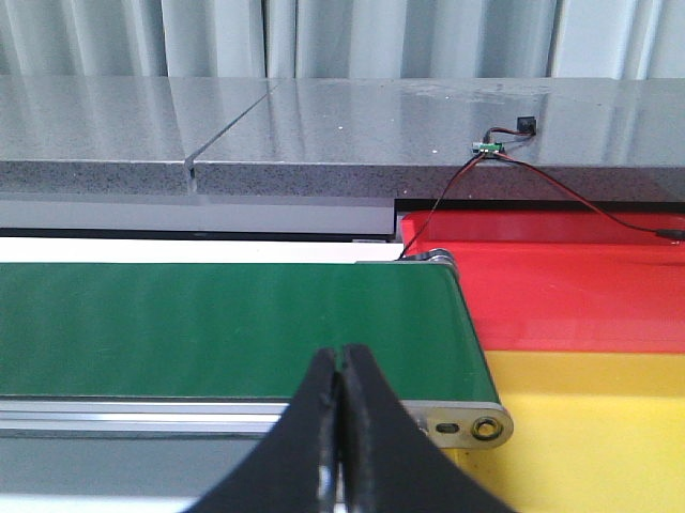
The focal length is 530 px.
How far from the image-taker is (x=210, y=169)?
0.564 meters

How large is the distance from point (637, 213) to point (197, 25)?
874mm

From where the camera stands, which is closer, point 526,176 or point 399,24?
point 526,176

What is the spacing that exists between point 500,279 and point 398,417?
456mm

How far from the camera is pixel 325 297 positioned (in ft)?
1.183

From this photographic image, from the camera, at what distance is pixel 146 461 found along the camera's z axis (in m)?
0.305

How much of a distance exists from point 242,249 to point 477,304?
0.869 feet

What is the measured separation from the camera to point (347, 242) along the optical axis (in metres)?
0.610

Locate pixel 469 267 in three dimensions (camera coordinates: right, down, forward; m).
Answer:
(0.132, 0.024, 0.536)

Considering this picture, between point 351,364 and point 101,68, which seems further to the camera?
point 101,68

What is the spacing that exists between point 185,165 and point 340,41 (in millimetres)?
612

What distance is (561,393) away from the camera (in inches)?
14.47

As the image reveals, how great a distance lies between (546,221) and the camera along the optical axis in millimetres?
569

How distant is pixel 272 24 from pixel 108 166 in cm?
61.2

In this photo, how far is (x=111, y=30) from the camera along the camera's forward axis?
3.582ft

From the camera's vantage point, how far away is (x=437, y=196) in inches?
22.10

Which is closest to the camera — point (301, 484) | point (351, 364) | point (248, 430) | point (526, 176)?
point (301, 484)

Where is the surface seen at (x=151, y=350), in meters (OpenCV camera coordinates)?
(-0.110, 0.062, 0.311)

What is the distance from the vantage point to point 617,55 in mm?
1036

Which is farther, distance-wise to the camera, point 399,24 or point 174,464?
point 399,24

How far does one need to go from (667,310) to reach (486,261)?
0.162 meters

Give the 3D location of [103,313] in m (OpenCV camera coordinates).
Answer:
(-0.154, 0.046, 0.347)

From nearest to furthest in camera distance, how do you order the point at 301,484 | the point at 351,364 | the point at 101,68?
the point at 301,484 < the point at 351,364 < the point at 101,68
